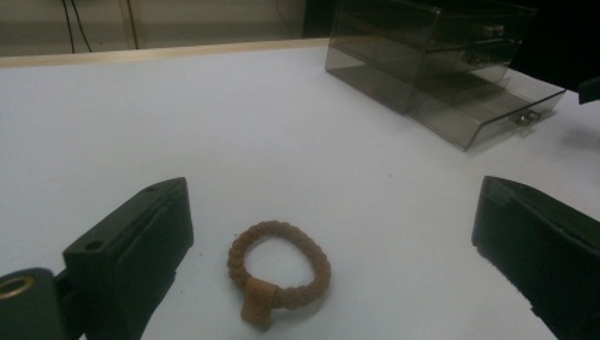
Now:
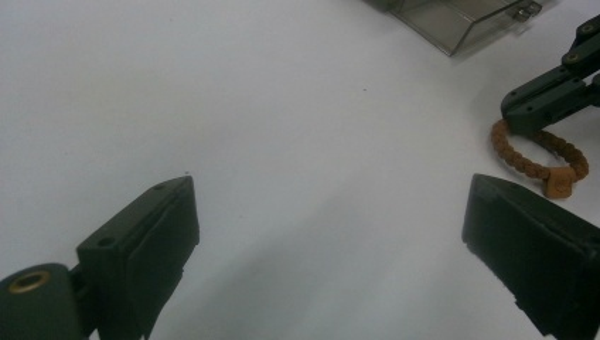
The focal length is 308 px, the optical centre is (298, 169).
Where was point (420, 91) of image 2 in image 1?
[440, 178]
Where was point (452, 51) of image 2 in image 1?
[465, 147]
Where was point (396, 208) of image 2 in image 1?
[426, 279]
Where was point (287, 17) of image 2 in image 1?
[322, 116]
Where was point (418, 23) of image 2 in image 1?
[433, 124]
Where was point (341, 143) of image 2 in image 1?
[371, 218]
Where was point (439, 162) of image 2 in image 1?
[462, 240]
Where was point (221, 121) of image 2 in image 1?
[267, 193]
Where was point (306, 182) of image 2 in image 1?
[341, 249]
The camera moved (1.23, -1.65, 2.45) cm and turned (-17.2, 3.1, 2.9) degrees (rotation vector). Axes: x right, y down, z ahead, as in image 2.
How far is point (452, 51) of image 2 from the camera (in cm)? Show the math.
Match in image 1: (465, 147)
Lens distortion: small
Corrected for the turn = (465, 147) rotated by (17.2, -3.1, -2.9) degrees = (451, 42)
Disparity in y = 42 − 51 = -9 px, too small to triangulate
Estimated depth ≈ 25.2 cm
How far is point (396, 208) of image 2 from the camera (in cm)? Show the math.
Match in image 1: (426, 279)
Lens distortion: small
Corrected for the turn = (426, 279) rotated by (17.2, -3.1, -2.9) degrees = (403, 175)
Disparity in y = 175 − 208 = -33 px
Pixels from centre = 175 − 169 = 6 px
Depth = (focal length × move down − pixels from centre × move ahead) ÷ disparity = (308 × (-1.65) − 6 × 2.45) ÷ (-33) = (-508.2 − 14.7) ÷ (-33) = -522.9 ÷ (-33) = 15.8 cm
